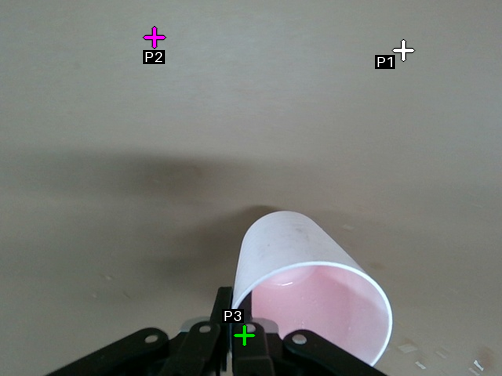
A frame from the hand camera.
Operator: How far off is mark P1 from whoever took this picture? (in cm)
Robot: It's 23.0 centimeters away.
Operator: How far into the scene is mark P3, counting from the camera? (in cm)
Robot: Somewhere near 11.3 centimeters.
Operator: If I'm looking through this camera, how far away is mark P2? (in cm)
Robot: 20.2 centimeters, roughly.
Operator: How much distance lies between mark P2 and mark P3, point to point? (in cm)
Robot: Around 19.1 centimeters, point to point.
